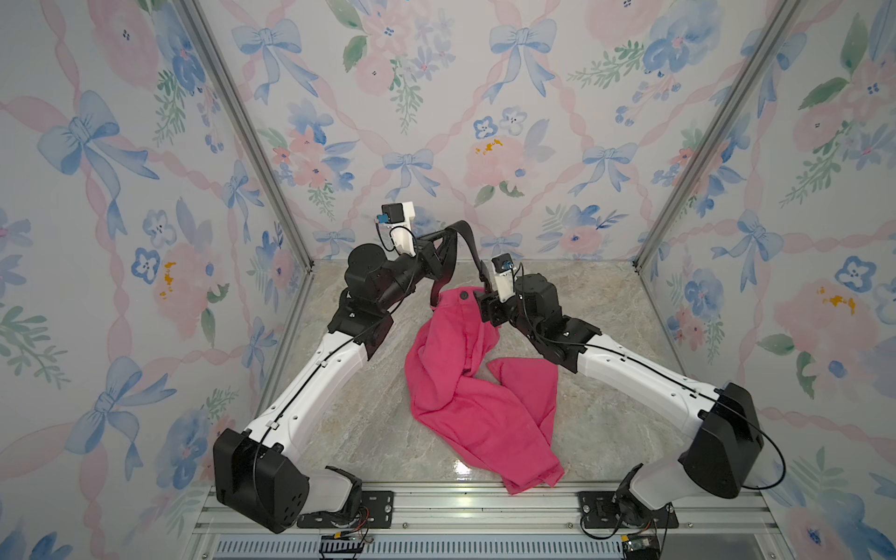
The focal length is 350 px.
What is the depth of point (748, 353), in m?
0.81
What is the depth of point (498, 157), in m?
0.97
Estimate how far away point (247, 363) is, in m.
0.92
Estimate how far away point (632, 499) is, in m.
0.65
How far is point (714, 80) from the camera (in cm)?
82.5
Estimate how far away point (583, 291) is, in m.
1.16
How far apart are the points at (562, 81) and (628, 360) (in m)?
0.68
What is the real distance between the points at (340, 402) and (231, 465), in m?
0.52
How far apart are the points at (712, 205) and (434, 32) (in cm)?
82.4
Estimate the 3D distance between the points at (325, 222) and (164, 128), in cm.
51.8
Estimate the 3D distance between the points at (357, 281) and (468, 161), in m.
0.62
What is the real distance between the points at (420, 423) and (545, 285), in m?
0.50
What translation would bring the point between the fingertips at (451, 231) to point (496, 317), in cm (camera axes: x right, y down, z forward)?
9.2, 16.7, 5.0
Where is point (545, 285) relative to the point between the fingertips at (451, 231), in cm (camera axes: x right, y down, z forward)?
15.8, 10.6, -8.1
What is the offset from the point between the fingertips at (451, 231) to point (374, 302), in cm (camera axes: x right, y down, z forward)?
-12.0, 13.4, -12.7
